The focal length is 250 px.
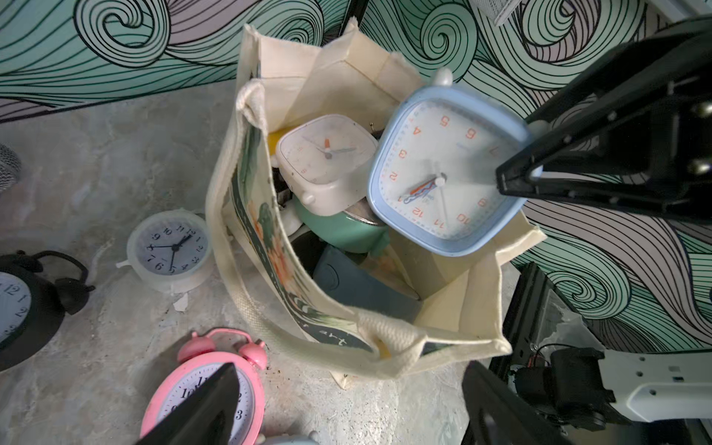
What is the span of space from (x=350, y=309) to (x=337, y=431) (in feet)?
0.869

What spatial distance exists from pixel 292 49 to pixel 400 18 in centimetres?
51.7

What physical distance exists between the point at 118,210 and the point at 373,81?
1.147ft

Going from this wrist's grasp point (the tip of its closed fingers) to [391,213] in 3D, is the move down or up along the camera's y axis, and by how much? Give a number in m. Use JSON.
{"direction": "up", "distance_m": 0.061}

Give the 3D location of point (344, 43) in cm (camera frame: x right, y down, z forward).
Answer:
(-0.7, -16.3, 23.6)

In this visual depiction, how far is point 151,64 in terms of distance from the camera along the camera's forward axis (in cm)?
40.3

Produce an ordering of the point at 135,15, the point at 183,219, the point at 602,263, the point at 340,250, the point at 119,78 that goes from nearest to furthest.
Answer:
1. the point at 340,250
2. the point at 183,219
3. the point at 135,15
4. the point at 119,78
5. the point at 602,263

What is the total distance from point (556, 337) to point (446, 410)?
1.088 ft

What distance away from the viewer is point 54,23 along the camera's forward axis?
305 mm

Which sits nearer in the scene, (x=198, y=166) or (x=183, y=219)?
(x=183, y=219)

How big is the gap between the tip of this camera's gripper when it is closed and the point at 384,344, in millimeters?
41

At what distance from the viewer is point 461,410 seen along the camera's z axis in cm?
38.6

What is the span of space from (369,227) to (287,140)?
0.384 ft

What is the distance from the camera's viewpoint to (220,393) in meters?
0.079

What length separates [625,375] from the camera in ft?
1.015

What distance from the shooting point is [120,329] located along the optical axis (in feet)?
0.889

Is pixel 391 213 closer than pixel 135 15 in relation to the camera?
Yes

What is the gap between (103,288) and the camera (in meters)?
0.279

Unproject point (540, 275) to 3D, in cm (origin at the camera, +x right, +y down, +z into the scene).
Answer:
(47.2, 11.2, 62.1)

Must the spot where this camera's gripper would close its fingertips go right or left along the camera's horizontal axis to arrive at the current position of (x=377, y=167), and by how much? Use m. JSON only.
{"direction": "right", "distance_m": 0.020}

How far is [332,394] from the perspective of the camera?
32.7 cm

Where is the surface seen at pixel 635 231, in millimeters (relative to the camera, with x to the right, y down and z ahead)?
(553, 7, 484)

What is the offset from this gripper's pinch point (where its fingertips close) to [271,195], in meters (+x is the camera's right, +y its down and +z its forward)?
(-0.048, -0.068, 0.055)

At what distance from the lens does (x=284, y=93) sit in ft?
0.728

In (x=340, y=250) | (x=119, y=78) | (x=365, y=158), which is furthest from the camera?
(x=119, y=78)

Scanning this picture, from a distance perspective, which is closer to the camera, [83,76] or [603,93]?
[603,93]

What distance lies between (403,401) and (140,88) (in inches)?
24.59
